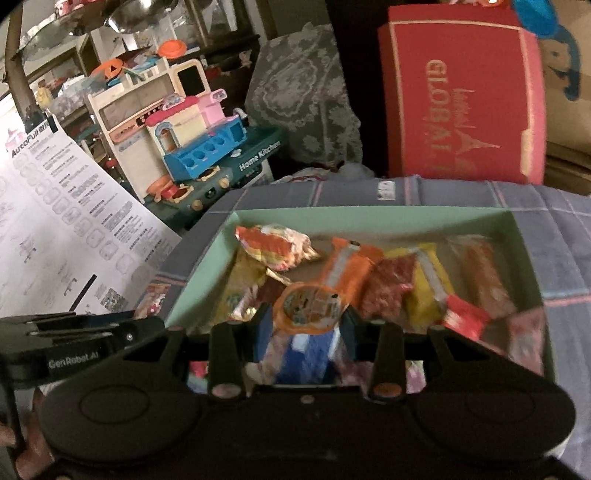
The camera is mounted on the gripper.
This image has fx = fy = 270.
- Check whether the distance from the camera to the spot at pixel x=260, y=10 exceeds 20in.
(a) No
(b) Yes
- b
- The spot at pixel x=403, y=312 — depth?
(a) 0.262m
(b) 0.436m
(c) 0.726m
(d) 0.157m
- a
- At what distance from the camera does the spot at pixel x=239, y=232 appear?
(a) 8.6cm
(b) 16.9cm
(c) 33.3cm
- c
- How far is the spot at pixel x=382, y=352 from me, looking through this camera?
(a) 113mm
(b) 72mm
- b
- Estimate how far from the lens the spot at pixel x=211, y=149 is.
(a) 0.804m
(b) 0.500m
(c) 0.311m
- a
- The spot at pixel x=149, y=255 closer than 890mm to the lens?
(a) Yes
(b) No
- a
